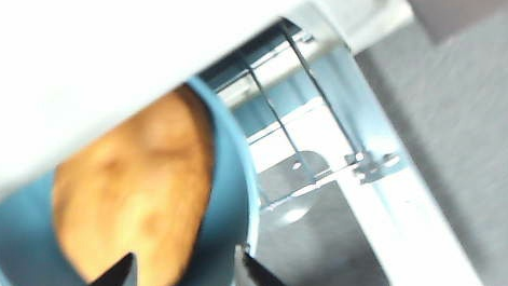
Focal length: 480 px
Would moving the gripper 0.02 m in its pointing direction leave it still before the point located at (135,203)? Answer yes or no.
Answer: Yes.
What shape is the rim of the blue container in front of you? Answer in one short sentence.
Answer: Its rim is curved.
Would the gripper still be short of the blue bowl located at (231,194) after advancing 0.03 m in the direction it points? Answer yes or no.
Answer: Yes.
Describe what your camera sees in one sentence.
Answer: A blurry brownish-orange item sits in a blue container near my gripper, beside a metal wire rack with a pale frame, with a grey surface below and a large white shape covering the upper left.
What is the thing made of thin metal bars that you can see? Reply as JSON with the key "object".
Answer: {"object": "wire rack"}
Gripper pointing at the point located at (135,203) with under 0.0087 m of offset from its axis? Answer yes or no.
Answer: No.
